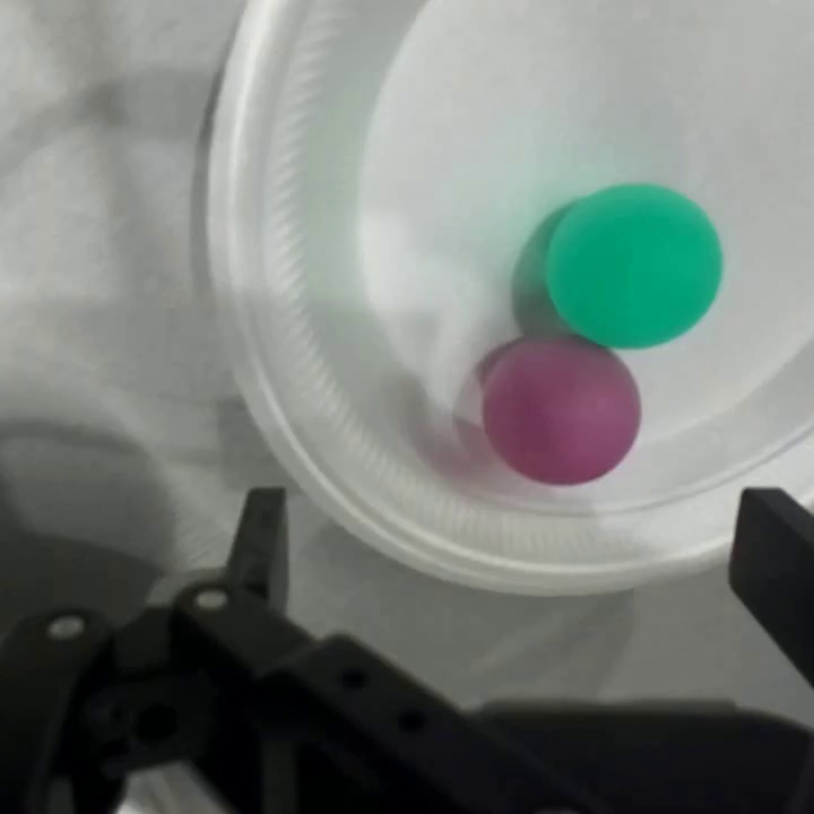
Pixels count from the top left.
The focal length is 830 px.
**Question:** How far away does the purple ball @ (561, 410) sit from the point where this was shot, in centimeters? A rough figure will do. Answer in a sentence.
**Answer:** Looking through the camera, the purple ball @ (561, 410) is about 20 centimeters away.

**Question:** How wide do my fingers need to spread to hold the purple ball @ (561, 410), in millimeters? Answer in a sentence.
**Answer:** Width-wise, the purple ball @ (561, 410) comes in at 39 millimeters.

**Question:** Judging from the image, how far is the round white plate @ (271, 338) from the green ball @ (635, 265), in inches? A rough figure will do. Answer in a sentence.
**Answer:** From the round white plate @ (271, 338) to the green ball @ (635, 265) it is 3 inches.

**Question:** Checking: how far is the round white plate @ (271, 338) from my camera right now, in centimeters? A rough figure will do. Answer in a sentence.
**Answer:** The round white plate @ (271, 338) lies at roughly 19 centimeters from the camera.

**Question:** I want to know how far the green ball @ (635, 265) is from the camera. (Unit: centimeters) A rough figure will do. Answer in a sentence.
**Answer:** Looking through the camera, the green ball @ (635, 265) is about 20 centimeters away.

